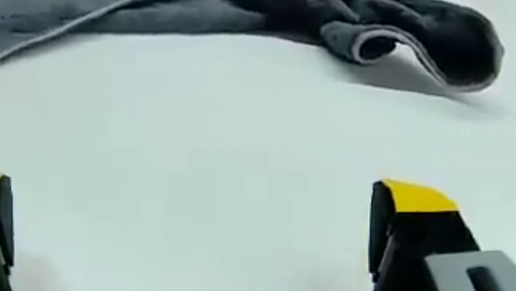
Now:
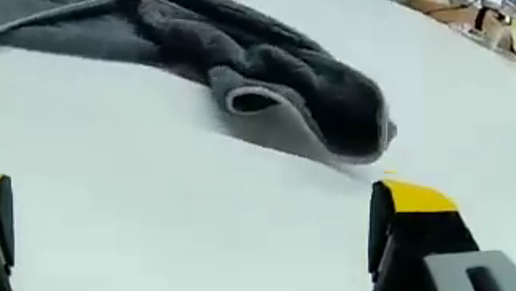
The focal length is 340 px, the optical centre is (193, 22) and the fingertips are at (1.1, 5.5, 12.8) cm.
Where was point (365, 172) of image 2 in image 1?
[475, 102]
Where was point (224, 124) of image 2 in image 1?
[345, 74]
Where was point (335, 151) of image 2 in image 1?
[452, 83]
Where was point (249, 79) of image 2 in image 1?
[370, 25]
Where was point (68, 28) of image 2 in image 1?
[165, 8]
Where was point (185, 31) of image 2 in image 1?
out of view
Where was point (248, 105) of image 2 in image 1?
[372, 50]
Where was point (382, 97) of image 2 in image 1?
[488, 21]
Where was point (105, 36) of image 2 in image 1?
[203, 12]
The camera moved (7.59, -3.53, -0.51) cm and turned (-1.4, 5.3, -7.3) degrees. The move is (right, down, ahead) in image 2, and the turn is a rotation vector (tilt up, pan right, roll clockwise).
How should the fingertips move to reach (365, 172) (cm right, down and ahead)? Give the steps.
Match in image 1: (475, 102)
Lens distortion: too large to triangulate
Depth by eye ≈ 26.0 cm
Right of the camera ≈ 15.7 cm
Down from the camera ≈ 13.8 cm
Offset = (right, down, depth) − fingertips = (15.7, 13.8, 26.0) − (1.1, 5.5, 12.8) = (14.6, 8.3, 13.2) cm
Would the fingertips close on that exact spot? no
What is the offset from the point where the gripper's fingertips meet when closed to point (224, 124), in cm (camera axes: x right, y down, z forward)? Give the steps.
Match in image 1: (345, 74)
Lens distortion: too large to triangulate
Depth by eye ≈ 29.3 cm
Right of the camera ≈ 2.7 cm
Down from the camera ≈ 9.1 cm
Offset = (right, down, depth) − fingertips = (2.7, 9.1, 29.3) − (1.1, 5.5, 12.8) = (1.6, 3.6, 16.5) cm
Would the fingertips close on that exact spot? no
